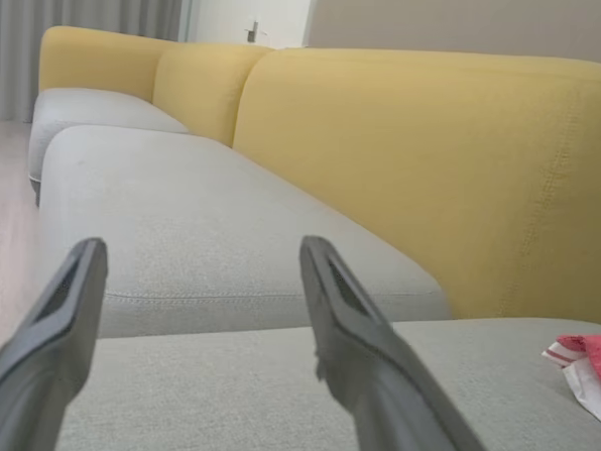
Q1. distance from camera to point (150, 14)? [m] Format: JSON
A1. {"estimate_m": 3.281}

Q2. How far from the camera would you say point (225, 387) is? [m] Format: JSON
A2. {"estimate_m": 0.343}

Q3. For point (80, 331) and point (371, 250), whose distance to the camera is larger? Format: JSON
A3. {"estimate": "point (371, 250)"}

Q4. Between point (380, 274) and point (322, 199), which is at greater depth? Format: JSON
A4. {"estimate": "point (322, 199)"}

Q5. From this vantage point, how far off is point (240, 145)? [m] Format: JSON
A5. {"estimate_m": 1.595}

